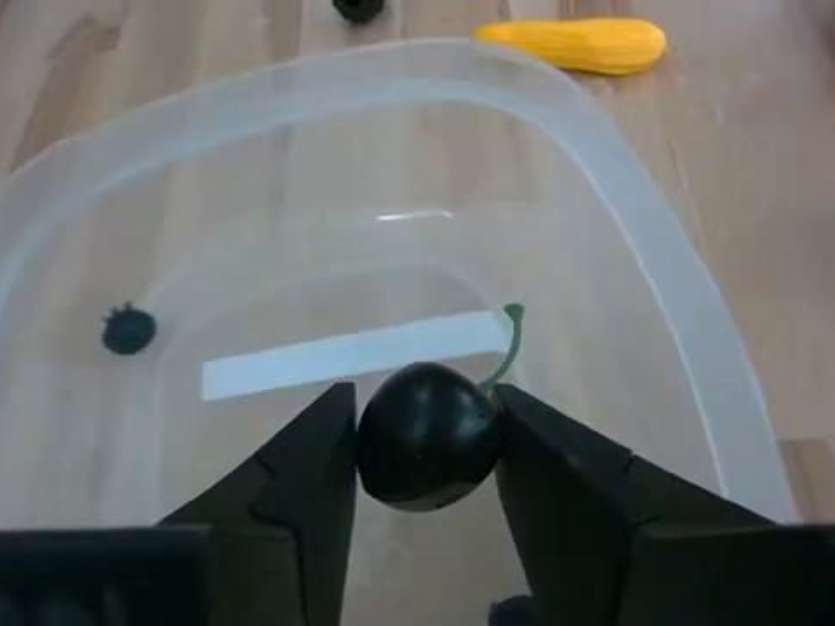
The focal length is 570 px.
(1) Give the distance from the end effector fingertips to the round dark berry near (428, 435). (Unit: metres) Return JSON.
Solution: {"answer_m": 0.014}
